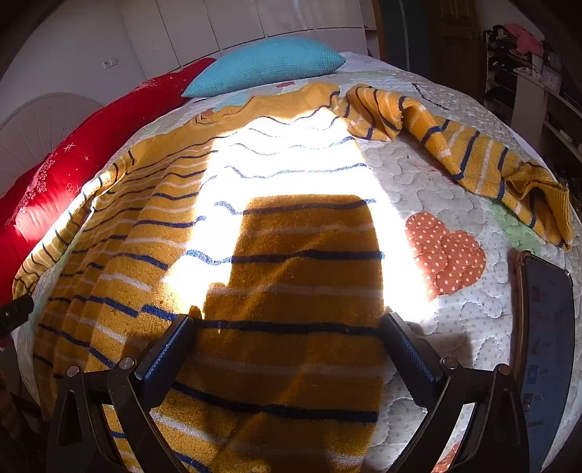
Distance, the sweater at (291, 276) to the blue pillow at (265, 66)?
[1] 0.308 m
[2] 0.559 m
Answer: [2] 0.559 m
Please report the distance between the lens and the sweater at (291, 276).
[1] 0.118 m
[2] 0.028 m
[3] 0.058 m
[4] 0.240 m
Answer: [1] 0.118 m
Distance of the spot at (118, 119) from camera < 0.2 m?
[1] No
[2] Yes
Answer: [1] No
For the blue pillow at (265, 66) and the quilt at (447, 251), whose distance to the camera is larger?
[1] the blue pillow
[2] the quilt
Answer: [1] the blue pillow
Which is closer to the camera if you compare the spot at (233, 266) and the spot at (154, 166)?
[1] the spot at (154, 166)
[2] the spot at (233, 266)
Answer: [2] the spot at (233, 266)
